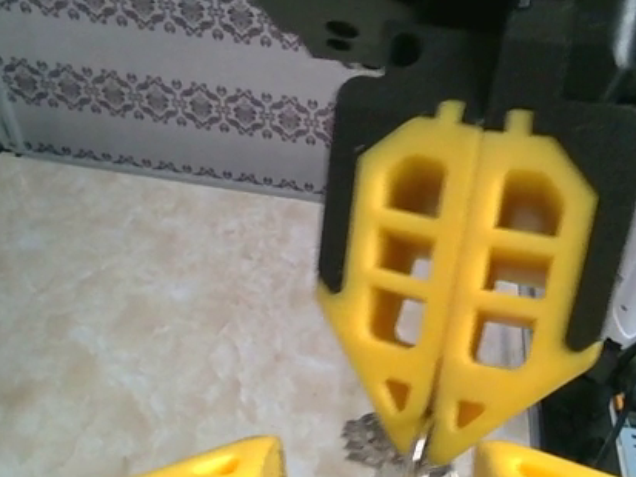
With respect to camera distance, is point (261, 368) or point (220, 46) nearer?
point (261, 368)

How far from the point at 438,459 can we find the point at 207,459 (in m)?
0.046

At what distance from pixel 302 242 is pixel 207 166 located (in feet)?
0.728

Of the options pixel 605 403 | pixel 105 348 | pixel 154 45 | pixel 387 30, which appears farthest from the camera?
pixel 154 45

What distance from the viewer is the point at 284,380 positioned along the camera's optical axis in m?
0.600

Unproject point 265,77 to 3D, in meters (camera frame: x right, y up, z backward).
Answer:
(-0.064, 0.203, -0.776)

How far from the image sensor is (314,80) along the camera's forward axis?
765 millimetres

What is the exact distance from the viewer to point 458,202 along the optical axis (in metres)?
0.100

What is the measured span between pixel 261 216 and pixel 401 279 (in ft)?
2.221

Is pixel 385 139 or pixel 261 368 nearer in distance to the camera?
pixel 385 139

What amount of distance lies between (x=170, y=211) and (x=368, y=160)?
0.701 metres

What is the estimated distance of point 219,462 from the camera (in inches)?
3.30

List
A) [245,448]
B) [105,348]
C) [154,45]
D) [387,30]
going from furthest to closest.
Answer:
[154,45], [105,348], [387,30], [245,448]

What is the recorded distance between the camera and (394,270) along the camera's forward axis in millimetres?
112

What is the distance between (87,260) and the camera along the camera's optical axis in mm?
710

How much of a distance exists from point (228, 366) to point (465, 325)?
0.533 m

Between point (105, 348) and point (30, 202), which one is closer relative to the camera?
point (105, 348)

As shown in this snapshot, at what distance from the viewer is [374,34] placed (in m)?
0.125

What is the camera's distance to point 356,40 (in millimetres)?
130

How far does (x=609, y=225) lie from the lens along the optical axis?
0.300 ft

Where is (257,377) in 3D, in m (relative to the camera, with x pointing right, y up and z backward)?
(-0.058, -0.137, -0.602)

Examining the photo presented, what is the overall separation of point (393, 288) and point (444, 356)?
15 millimetres

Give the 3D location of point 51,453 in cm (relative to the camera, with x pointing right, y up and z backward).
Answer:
(-22.9, -18.6, -54.1)
